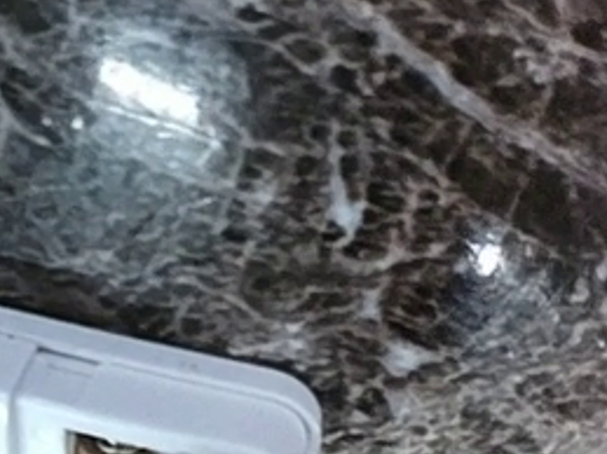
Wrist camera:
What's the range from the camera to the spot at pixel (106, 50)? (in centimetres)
7.8 centimetres
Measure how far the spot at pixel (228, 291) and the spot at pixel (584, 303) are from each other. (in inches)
1.6 inches
